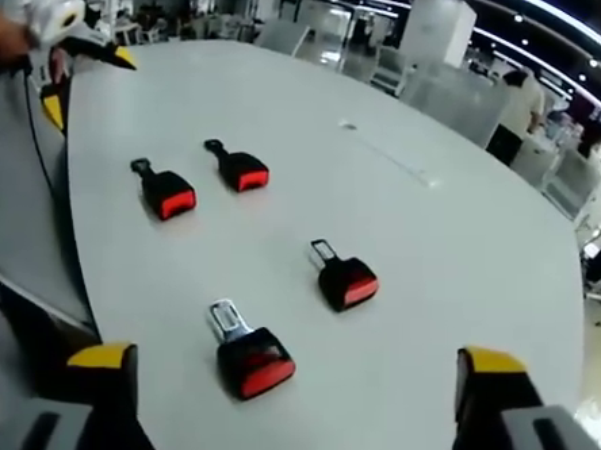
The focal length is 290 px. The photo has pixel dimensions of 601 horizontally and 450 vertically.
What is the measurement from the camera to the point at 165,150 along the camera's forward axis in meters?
0.422

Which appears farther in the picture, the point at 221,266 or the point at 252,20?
the point at 252,20

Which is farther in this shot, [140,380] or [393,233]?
[393,233]

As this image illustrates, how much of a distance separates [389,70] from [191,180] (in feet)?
11.020

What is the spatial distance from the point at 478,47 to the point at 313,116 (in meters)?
6.198

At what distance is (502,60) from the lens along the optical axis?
3.992 meters

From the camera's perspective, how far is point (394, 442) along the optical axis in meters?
0.181

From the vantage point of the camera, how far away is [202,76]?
80.9cm

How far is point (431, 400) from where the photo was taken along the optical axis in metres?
0.215

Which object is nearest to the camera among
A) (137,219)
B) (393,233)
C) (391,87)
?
(137,219)

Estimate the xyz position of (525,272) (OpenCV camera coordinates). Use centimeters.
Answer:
(42.3, 8.7, 40.8)

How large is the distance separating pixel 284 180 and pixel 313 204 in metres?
0.065

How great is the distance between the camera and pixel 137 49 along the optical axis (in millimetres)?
1170

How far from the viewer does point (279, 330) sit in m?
0.245

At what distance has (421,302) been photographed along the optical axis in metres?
0.307

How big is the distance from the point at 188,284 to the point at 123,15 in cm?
462.7

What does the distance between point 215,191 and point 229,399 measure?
26.4 cm

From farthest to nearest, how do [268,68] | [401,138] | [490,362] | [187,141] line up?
[268,68]
[401,138]
[187,141]
[490,362]

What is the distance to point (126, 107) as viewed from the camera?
0.536 m

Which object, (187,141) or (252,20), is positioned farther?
(252,20)

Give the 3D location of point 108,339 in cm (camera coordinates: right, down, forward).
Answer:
(-16.2, 9.9, 19.0)

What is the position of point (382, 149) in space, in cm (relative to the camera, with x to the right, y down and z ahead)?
(18.7, -17.1, 61.7)

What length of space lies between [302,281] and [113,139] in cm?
42.1
